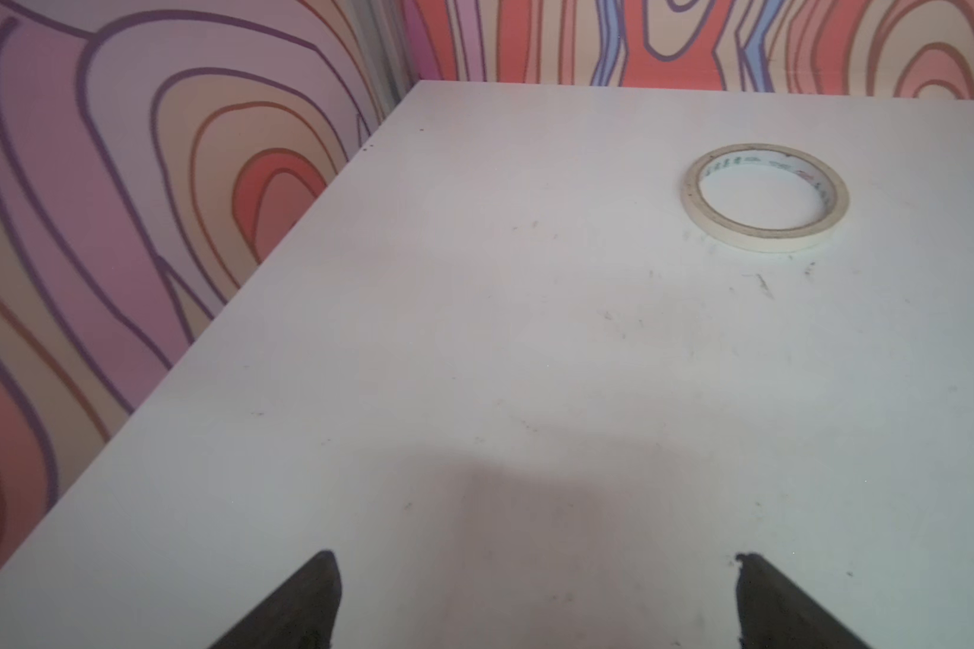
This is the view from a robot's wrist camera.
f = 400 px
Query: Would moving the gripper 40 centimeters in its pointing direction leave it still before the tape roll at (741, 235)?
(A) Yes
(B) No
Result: (B)
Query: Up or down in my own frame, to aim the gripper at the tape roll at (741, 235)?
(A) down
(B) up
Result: (B)
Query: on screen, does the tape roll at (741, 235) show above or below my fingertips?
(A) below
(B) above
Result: (B)
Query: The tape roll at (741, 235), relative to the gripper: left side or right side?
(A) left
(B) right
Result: (B)
